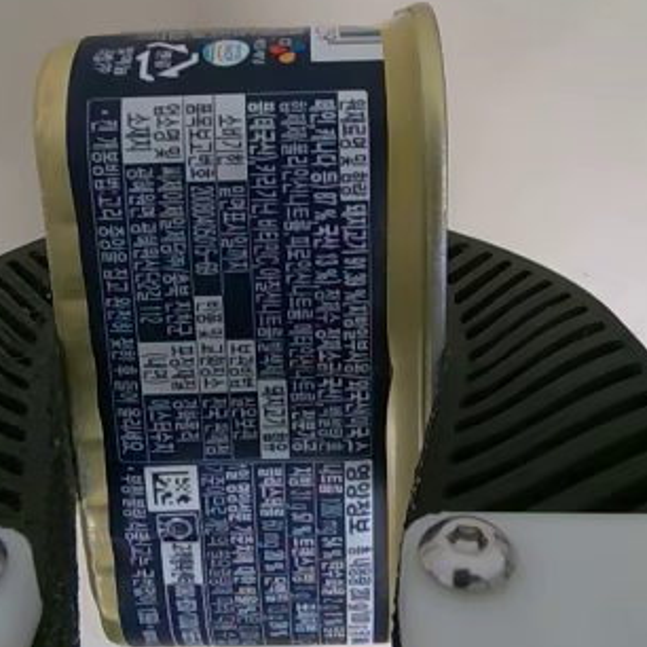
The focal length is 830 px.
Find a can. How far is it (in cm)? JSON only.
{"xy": [246, 180], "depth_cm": 9.4}
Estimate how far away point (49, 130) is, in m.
0.09
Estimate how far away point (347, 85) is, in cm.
9.2
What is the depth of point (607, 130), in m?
0.21
